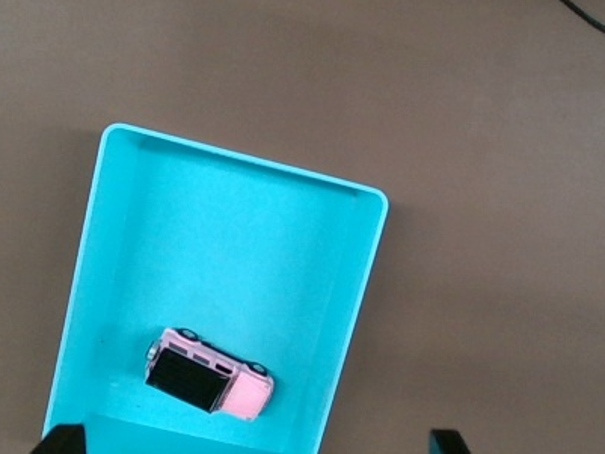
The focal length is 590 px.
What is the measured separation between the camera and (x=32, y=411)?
0.608 meters

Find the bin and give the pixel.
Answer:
(245, 159)

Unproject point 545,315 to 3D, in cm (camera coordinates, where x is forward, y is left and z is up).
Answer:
(61.7, -25.8, -9.4)

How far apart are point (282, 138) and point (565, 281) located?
1.086 feet

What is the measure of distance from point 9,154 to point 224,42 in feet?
0.770

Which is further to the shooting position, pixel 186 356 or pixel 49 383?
pixel 49 383

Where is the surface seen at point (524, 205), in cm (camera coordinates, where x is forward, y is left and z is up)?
(59.7, -22.7, 2.2)

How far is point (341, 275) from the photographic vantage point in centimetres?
56.7

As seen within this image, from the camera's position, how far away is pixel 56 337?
59.7 centimetres

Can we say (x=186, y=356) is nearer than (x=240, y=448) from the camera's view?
Yes

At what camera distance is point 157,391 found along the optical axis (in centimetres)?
60.8

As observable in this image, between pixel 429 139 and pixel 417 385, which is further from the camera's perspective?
pixel 417 385

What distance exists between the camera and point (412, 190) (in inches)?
23.19

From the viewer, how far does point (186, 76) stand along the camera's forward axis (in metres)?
0.560

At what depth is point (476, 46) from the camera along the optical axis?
0.569 meters

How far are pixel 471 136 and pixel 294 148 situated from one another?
177 millimetres

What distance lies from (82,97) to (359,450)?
1.523 ft

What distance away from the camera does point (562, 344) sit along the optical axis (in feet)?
2.045
